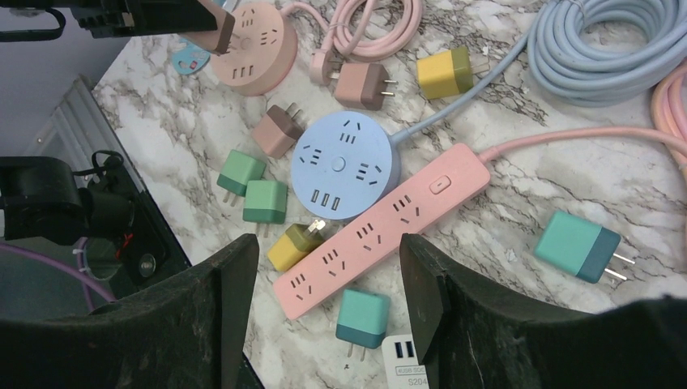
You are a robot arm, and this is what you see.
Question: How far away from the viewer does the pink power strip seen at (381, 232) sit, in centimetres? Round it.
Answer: 32 centimetres

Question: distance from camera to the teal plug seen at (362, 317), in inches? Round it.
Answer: 12 inches

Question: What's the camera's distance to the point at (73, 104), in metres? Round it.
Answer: 0.59 metres

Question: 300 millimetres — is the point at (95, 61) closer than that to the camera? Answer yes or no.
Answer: no

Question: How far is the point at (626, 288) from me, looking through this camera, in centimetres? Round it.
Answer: 26 centimetres

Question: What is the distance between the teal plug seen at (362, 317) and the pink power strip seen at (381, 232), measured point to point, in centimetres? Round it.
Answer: 8 centimetres

